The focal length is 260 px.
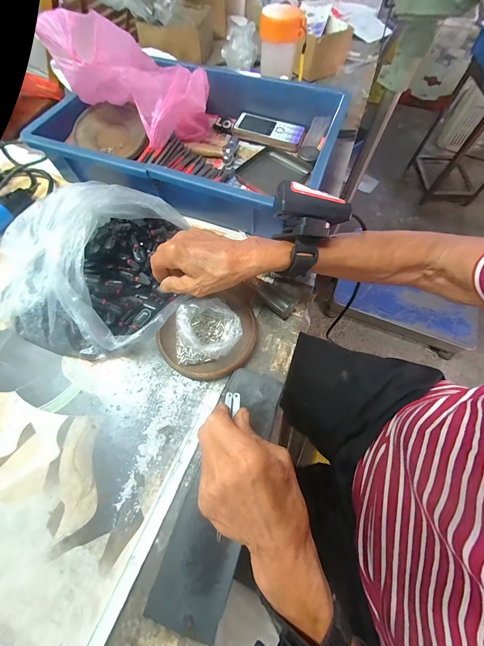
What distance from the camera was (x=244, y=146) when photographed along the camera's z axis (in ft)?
1.551

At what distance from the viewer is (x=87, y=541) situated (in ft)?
0.767

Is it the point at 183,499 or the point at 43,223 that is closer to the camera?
the point at 183,499

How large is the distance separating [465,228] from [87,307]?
1.538 m

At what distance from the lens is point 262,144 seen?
0.469m

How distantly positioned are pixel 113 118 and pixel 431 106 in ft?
7.186

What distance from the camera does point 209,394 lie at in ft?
0.951

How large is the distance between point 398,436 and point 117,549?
30.3 centimetres

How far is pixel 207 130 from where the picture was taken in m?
0.483

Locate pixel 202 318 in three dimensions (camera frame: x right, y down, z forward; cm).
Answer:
(-4.8, -0.6, 31.5)

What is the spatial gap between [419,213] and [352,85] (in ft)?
3.310

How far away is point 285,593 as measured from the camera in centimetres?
17.6

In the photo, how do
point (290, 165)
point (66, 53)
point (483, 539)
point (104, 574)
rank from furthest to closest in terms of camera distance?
point (290, 165) → point (66, 53) → point (104, 574) → point (483, 539)

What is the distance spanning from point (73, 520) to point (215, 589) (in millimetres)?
143

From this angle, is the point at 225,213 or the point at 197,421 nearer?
the point at 197,421

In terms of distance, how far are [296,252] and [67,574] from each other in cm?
35.2

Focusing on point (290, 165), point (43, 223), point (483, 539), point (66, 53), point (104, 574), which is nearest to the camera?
point (483, 539)

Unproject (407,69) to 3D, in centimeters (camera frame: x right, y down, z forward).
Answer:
(32.7, -50.0, 51.3)

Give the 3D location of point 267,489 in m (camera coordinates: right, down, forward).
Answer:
(0.017, 0.110, 0.172)

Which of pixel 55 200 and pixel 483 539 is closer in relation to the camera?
pixel 483 539

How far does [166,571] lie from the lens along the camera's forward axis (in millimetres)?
220

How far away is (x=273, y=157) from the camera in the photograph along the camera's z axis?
1.476 ft

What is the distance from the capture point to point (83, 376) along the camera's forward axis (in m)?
0.302
